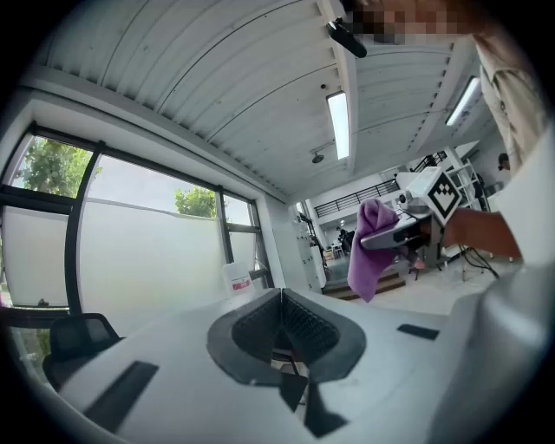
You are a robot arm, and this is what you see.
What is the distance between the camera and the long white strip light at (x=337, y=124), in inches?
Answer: Approx. 49.4 inches
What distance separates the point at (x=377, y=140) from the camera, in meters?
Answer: Approx. 2.025 meters
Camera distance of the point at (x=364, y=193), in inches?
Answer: Approx. 277.2 inches
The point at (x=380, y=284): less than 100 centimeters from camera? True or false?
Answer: False
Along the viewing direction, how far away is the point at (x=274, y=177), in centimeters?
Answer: Approx. 278.3 centimeters
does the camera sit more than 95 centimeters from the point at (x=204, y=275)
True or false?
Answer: True
